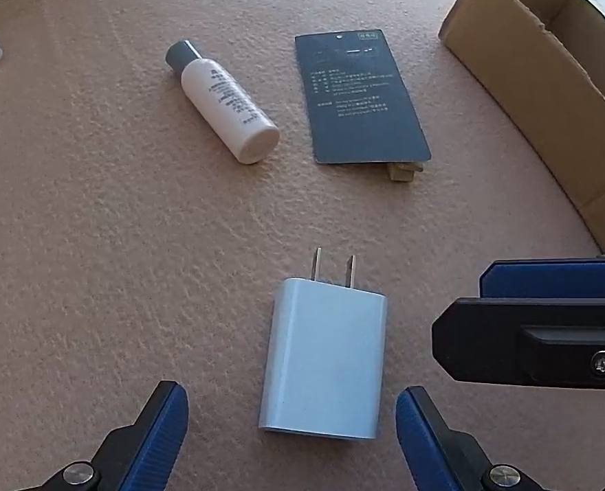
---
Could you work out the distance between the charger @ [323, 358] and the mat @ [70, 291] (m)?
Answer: Approximately 0.089 m.
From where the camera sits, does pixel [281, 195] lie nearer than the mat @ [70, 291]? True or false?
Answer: False.
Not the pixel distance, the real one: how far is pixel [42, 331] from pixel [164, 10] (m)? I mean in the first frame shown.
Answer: Approximately 0.188 m.
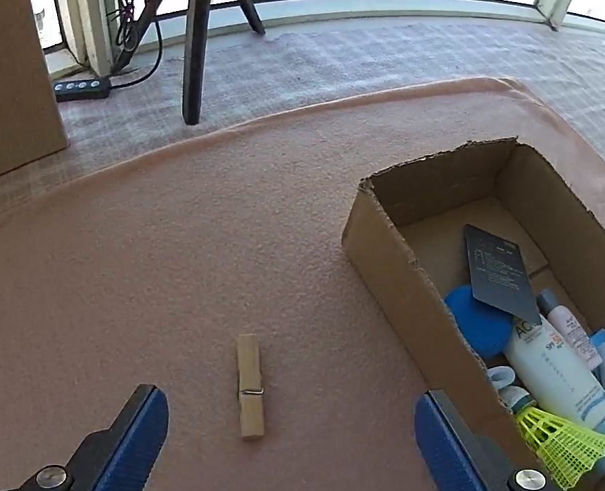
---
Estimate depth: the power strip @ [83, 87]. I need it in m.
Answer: Approximately 0.361 m.
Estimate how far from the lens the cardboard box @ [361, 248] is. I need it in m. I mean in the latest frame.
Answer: Approximately 0.264 m.
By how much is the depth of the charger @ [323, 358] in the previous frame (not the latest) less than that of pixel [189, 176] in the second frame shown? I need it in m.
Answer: 0.194 m.
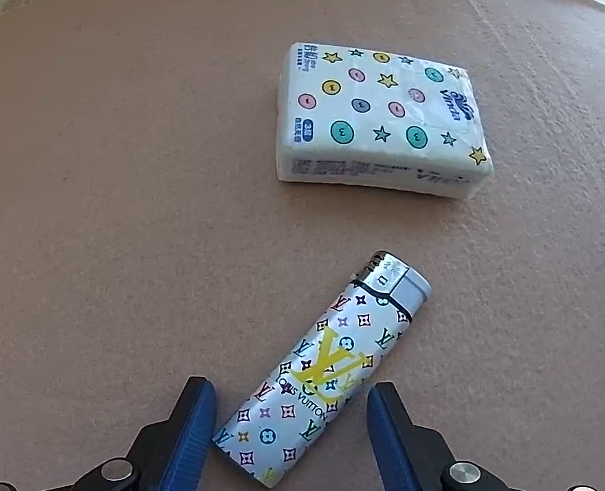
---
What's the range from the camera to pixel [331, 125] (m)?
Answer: Approximately 0.131 m.
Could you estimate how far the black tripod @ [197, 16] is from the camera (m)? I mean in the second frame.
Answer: Approximately 0.315 m.
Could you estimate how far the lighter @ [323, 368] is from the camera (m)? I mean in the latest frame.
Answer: Approximately 0.118 m.
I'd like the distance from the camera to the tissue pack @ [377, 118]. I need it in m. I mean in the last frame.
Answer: Approximately 0.133 m.
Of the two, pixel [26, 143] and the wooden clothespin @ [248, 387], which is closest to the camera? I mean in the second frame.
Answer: The wooden clothespin @ [248, 387].
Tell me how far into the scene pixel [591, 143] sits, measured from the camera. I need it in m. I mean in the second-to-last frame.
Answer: Approximately 0.459 m.
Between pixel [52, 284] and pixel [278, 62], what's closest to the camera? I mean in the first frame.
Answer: Pixel [52, 284].
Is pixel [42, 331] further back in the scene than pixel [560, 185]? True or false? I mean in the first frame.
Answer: False.
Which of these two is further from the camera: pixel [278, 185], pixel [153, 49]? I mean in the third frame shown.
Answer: Pixel [153, 49].
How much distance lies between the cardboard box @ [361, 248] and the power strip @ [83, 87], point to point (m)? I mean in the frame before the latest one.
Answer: Approximately 0.315 m.
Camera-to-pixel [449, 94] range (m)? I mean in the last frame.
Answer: Approximately 0.143 m.
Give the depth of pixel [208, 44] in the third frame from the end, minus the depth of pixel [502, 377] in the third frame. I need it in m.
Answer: 0.070 m.
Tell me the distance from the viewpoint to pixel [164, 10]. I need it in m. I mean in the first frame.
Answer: Approximately 0.210 m.
